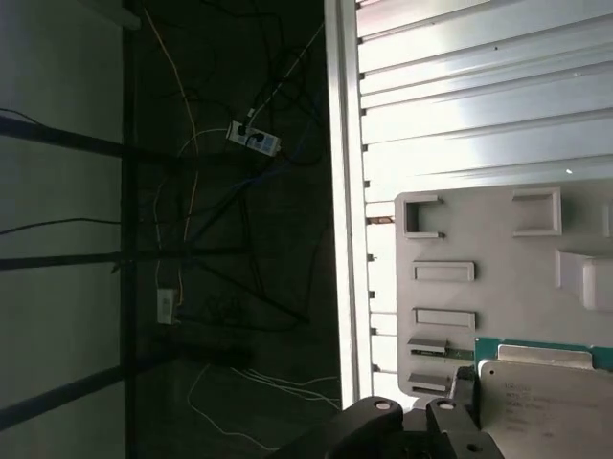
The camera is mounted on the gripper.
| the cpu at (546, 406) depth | 125 mm |
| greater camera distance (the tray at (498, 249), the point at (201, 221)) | the point at (201, 221) |
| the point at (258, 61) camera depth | 1267 mm |
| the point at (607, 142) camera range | 264 mm |
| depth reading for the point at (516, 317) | 278 mm |
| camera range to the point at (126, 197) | 1470 mm |
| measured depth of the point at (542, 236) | 272 mm |
